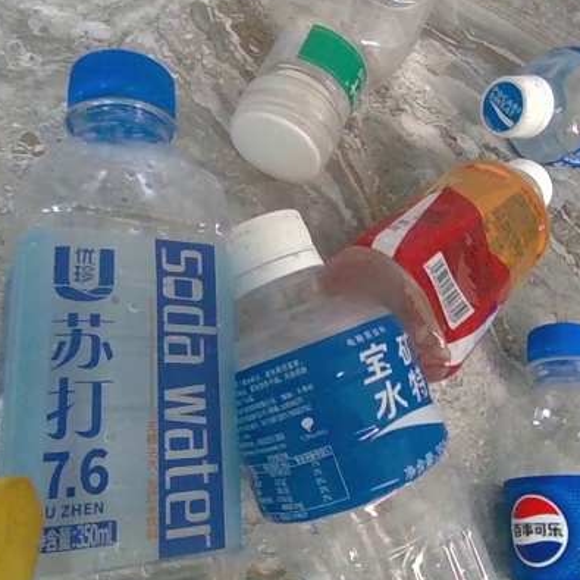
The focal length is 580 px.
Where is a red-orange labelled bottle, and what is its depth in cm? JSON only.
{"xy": [450, 251], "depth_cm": 19.9}
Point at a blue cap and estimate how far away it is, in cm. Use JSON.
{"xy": [122, 80], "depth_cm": 16.7}
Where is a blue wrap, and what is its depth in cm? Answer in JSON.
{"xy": [332, 407], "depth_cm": 15.6}
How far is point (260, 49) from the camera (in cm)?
25.6
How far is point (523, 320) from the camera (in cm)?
30.2
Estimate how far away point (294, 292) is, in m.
0.18
